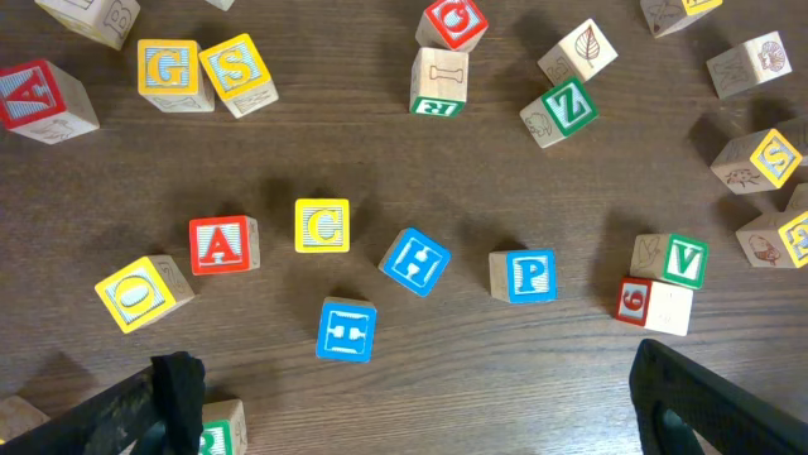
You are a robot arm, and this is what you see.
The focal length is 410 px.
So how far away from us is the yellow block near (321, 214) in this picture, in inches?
Around 9.1 inches.
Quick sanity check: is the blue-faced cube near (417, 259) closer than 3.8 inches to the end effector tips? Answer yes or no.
No.
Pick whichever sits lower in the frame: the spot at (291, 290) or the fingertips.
The fingertips.
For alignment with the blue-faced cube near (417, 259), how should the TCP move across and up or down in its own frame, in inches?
Right 0.3 inches and down 1.9 inches.
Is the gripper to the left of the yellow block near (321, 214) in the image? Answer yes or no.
No.
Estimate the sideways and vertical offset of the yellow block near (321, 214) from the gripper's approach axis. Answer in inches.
Left 1.8 inches and down 0.9 inches.
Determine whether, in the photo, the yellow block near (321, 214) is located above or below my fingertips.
Above.
